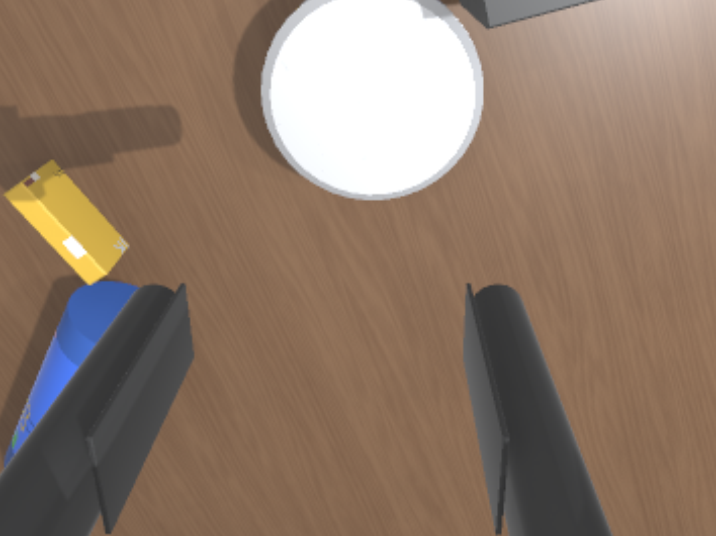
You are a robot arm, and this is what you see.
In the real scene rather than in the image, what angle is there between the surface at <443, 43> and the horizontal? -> 1 deg
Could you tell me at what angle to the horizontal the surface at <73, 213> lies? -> 90 deg
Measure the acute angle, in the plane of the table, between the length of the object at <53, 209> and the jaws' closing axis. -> 57 deg
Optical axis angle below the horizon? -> 62 deg
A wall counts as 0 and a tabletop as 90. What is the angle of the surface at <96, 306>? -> 0 deg
